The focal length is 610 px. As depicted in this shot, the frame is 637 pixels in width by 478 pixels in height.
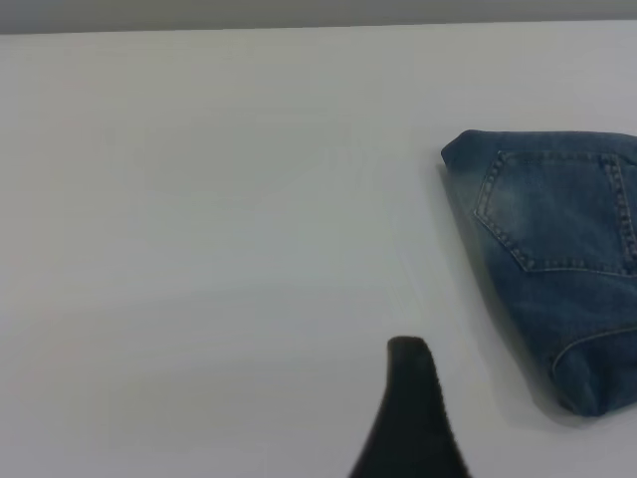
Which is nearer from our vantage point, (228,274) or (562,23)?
(228,274)

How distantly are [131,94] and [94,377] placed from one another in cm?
33.2

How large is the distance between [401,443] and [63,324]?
1.468 feet

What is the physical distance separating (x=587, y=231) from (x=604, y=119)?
0.25 meters

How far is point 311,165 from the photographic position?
609 millimetres

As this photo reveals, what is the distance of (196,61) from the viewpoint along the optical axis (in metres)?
0.70

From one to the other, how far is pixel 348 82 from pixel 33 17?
387mm

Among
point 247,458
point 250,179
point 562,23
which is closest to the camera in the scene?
point 247,458

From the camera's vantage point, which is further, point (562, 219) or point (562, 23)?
point (562, 23)

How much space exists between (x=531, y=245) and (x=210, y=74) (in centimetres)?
40.4

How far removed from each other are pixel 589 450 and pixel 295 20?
0.62 meters

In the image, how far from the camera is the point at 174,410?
1.460 feet

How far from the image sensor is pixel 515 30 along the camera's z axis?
0.81 metres

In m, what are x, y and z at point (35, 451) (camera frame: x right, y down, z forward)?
(-0.196, 0.139, 0.416)

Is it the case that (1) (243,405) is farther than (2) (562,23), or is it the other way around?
(2) (562,23)

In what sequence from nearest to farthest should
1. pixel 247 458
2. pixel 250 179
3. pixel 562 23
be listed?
1. pixel 247 458
2. pixel 250 179
3. pixel 562 23

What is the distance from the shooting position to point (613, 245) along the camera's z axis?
1.686 feet

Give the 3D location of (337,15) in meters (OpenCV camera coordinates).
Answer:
(0.017, -0.307, 0.815)

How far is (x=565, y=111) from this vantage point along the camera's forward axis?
71.0cm

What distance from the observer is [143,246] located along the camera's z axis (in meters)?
0.53

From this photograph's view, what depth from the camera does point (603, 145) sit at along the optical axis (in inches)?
22.95

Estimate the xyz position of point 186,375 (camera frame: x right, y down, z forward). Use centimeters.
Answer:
(-10.5, 9.8, 46.2)

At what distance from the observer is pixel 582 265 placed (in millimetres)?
495
